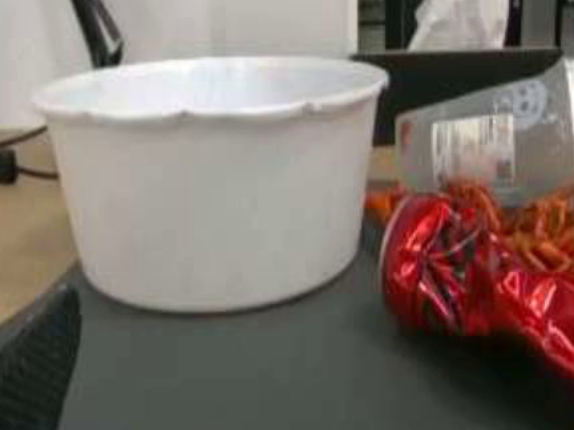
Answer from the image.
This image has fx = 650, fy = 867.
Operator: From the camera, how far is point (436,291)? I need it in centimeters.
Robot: The camera is separated from point (436,291) by 30.3 centimeters.
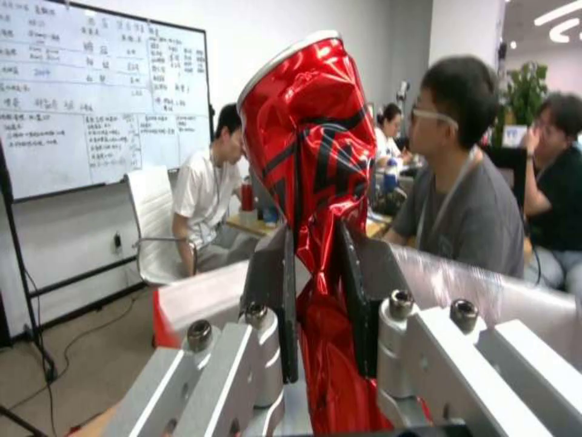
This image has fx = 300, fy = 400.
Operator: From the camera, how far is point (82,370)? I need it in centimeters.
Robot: The camera is separated from point (82,370) by 179.9 centimeters.
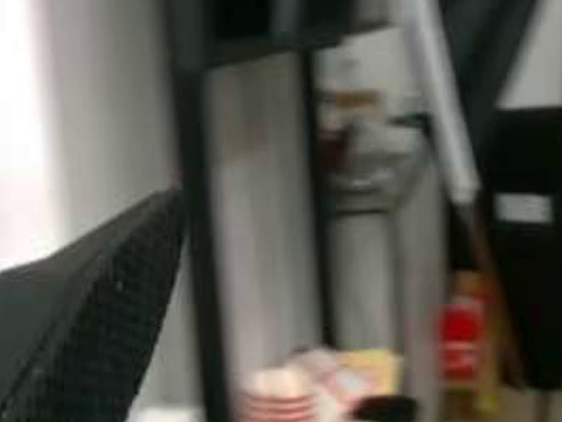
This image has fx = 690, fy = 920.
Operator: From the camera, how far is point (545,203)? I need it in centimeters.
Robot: The camera is separated from point (545,203) by 251.3 centimeters.
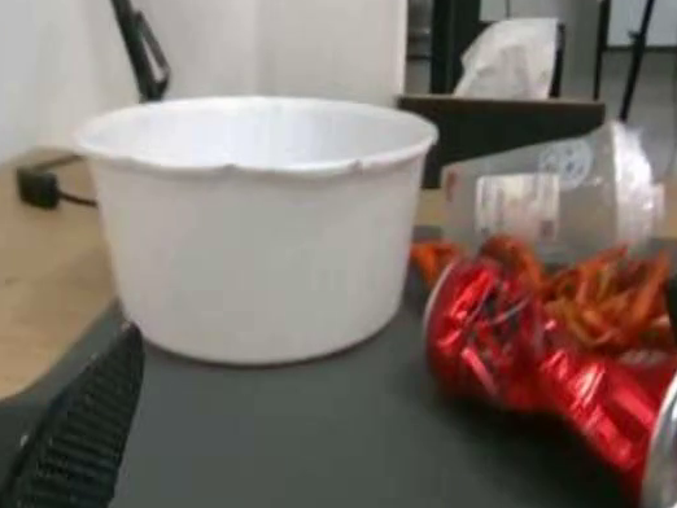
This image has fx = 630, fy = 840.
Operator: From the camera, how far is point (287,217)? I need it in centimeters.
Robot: The camera is separated from point (287,217) by 32.0 centimeters.
